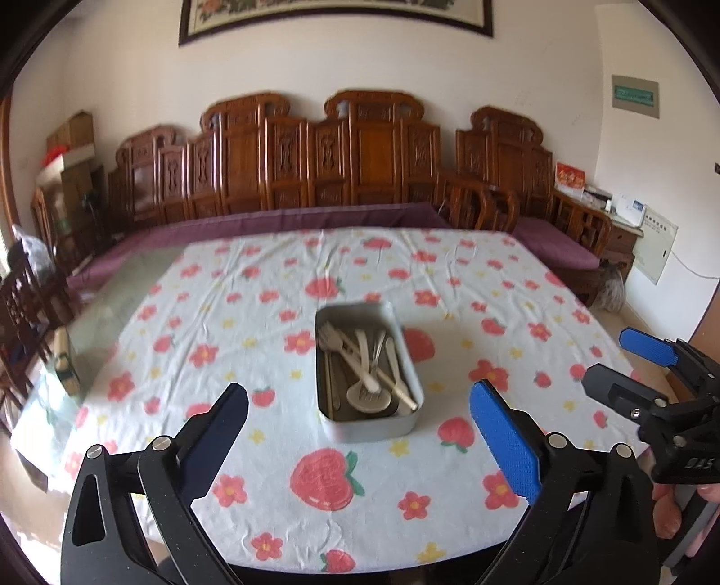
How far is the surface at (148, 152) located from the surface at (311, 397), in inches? Estimated: 69.6 in.
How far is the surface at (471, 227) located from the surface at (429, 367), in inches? Estimated: 31.7 in.
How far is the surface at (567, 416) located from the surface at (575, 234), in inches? Estimated: 54.3 in.
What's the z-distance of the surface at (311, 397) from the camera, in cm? 36.1 cm or so.
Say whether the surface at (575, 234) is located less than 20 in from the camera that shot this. no
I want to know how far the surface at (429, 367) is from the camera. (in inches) That's 15.9 in.
